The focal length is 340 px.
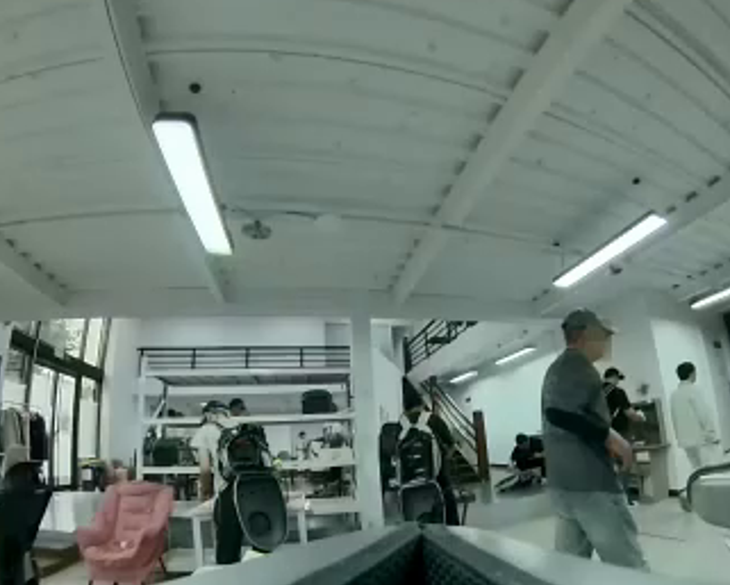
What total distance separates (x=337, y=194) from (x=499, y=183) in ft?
3.728

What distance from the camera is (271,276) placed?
3.555 m

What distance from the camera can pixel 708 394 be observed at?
332.5 cm

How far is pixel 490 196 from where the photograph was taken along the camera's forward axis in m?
2.465

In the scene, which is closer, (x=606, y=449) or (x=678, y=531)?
(x=606, y=449)

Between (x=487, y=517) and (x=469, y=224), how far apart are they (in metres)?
3.189

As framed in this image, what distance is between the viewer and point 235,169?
2.202 meters

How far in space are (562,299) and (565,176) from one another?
2.136 m

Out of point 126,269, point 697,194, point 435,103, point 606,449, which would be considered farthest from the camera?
point 126,269

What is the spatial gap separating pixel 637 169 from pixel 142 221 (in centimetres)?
368.5

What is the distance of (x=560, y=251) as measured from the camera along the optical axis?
3072 millimetres

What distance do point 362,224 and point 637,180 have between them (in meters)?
2.149

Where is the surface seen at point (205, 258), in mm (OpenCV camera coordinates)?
(-1328, -313, 2835)

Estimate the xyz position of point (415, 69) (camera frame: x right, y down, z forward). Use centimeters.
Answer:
(21.8, -111.0, 159.9)

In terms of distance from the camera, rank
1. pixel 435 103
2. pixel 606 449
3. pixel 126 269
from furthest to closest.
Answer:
pixel 126 269 > pixel 435 103 > pixel 606 449

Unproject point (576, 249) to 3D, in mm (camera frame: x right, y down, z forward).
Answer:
(2060, -499, 3057)

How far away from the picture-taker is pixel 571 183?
7.341 feet

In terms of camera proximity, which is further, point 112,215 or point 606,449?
point 112,215

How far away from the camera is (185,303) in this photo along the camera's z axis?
3.613 meters

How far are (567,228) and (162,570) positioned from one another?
4550 millimetres

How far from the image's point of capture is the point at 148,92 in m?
1.490

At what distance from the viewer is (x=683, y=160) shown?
1826mm
